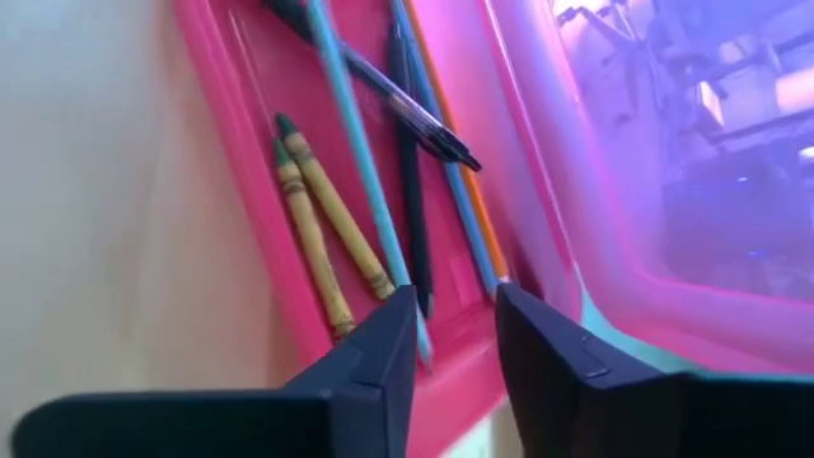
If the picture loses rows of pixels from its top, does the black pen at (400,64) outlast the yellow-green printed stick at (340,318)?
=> No
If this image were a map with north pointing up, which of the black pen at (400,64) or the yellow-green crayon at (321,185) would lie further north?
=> The black pen
